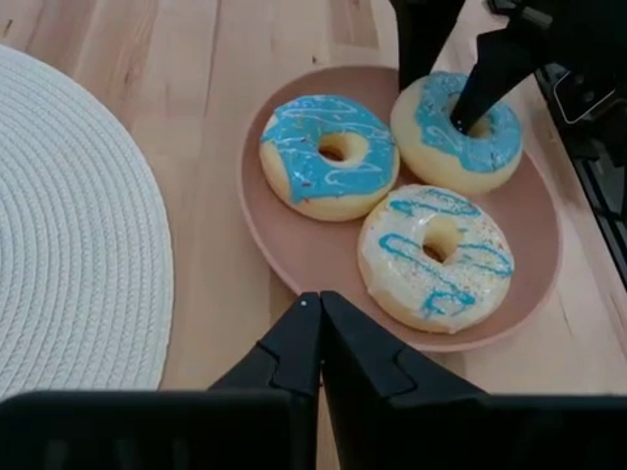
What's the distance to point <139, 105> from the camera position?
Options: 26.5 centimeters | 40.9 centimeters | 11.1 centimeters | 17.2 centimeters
26.5 centimeters
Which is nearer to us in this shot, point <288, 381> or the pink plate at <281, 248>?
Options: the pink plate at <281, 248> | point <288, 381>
point <288, 381>
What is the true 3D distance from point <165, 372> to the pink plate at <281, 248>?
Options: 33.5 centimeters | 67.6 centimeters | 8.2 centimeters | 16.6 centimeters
8.2 centimeters
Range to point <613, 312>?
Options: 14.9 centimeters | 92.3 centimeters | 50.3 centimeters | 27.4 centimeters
27.4 centimeters
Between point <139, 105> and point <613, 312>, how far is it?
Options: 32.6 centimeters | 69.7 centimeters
32.6 centimeters
